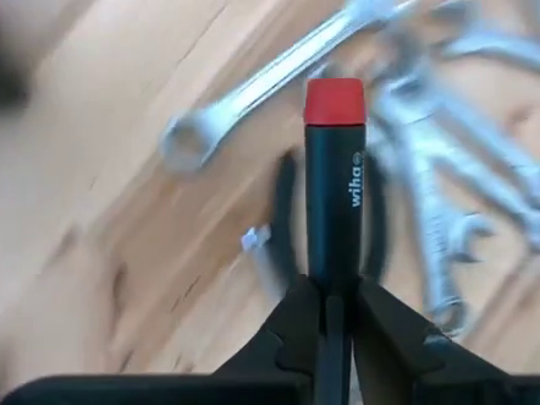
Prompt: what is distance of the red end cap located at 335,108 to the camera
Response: Measured from the camera, the red end cap located at 335,108 is 81 mm away.

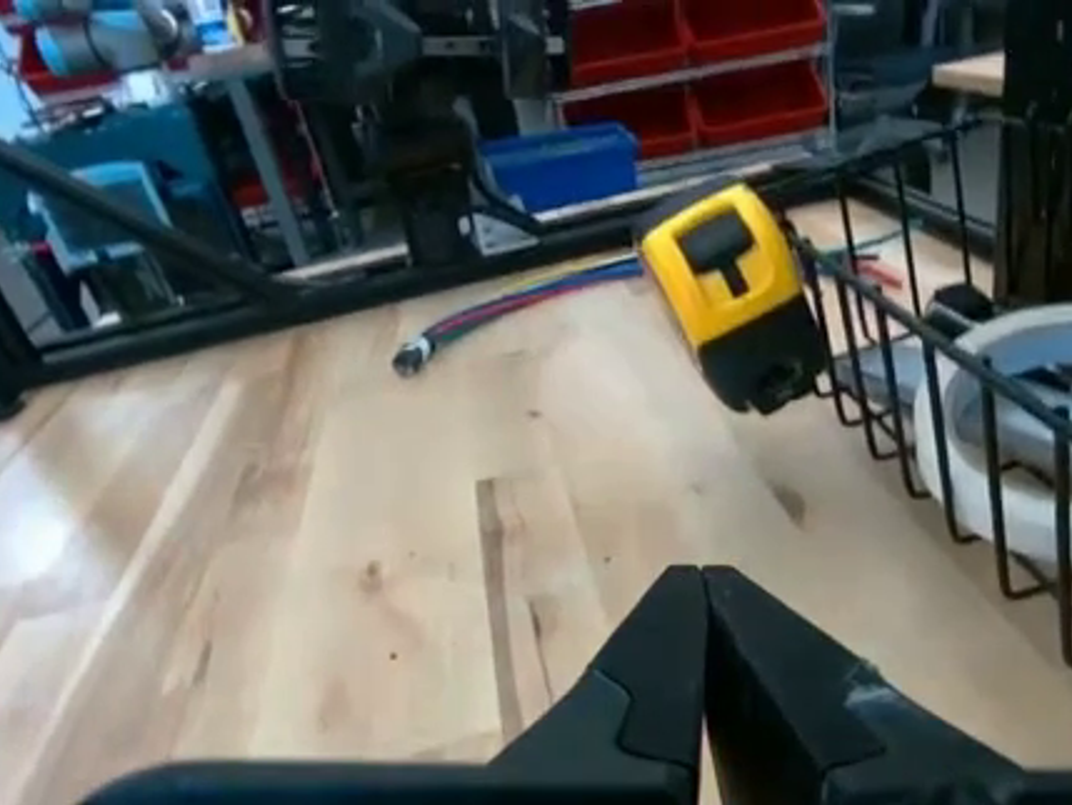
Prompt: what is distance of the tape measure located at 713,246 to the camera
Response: Measured from the camera, the tape measure located at 713,246 is 293 mm away.

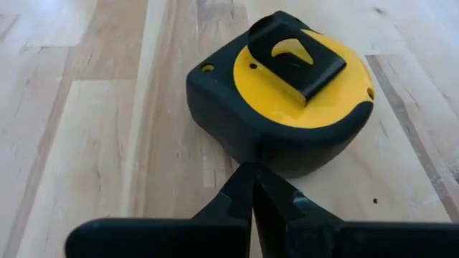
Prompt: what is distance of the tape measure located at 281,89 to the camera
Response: Measured from the camera, the tape measure located at 281,89 is 99 mm away.

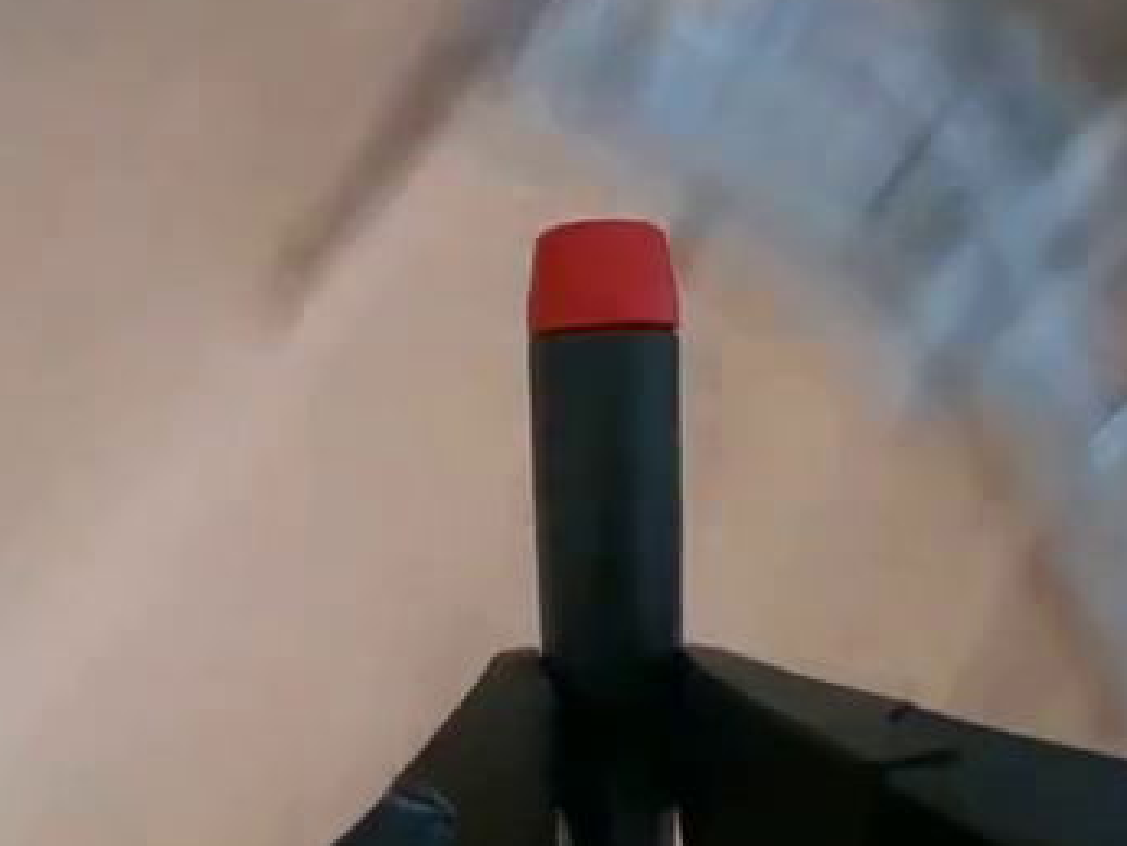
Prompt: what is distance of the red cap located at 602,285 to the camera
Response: Measured from the camera, the red cap located at 602,285 is 96 mm away.

